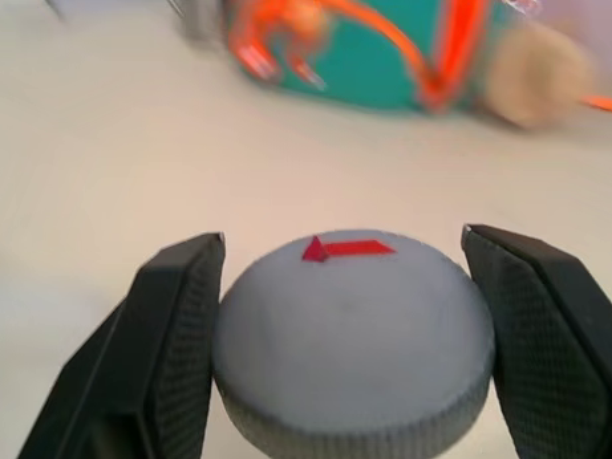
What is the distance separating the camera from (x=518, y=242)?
83mm

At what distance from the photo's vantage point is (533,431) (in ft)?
0.241

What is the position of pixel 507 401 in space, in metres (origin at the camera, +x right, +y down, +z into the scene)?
(0.031, 0.027, 0.082)

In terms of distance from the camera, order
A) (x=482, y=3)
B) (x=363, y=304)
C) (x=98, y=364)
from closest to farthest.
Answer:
(x=98, y=364) < (x=363, y=304) < (x=482, y=3)

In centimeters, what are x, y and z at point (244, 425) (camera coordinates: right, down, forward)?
(-0.9, 2.9, 7.8)

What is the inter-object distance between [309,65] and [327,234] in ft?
1.082

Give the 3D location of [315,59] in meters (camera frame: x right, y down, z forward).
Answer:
(0.007, -0.133, 0.401)

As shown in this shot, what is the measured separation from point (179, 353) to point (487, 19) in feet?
1.154

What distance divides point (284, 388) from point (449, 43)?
13.34 inches

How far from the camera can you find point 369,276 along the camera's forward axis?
8.8cm

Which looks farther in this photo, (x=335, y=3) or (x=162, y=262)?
(x=335, y=3)

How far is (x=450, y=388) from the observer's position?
0.073 m

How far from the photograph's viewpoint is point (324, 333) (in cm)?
7.9

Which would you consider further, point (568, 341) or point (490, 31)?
point (490, 31)

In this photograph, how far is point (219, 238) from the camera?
0.095 m

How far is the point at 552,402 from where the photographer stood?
6.8 cm

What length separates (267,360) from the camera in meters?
0.079

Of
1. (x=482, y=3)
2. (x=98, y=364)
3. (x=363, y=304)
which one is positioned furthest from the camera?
(x=482, y=3)

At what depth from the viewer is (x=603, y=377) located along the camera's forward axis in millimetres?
60

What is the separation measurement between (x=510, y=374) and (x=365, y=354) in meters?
0.024

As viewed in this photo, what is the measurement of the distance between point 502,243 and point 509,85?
0.956 ft

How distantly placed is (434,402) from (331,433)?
1.5 cm
